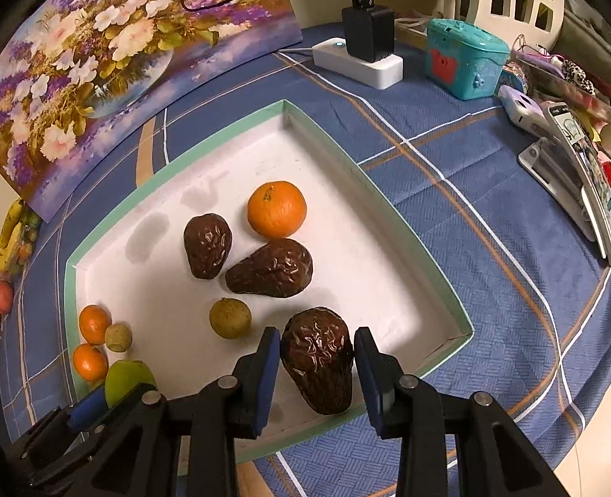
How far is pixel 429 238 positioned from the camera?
0.521 feet

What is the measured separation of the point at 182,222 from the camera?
0.21m

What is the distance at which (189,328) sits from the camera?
0.17 metres

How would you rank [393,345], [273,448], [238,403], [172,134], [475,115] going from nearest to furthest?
[238,403] → [273,448] → [393,345] → [475,115] → [172,134]

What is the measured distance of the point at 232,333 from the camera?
0.456ft

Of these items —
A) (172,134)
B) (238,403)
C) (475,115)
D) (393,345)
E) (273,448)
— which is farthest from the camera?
(172,134)

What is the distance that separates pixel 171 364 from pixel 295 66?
1.233ft

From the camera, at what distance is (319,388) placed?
0.11 meters

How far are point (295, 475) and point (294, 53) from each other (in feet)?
1.61

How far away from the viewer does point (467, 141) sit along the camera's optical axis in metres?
0.19

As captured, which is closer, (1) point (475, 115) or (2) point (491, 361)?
(2) point (491, 361)

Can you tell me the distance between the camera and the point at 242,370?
0.274 ft

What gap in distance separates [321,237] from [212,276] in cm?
8.0

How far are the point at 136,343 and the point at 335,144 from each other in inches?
8.69

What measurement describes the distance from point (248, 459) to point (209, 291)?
0.12 m

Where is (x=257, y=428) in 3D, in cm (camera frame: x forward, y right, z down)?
(6.1, -1.5, 5.3)

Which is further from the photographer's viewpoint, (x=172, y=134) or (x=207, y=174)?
(x=172, y=134)

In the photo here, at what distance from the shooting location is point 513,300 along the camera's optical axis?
0.416ft

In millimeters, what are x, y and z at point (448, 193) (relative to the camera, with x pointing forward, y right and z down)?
(170, 108, -44)

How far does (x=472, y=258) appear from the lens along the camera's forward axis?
0.15 m

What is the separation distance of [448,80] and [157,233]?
13.56 inches

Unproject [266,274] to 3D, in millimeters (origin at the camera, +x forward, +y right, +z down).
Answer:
(140, -22, 14)

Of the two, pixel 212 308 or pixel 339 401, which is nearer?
pixel 339 401
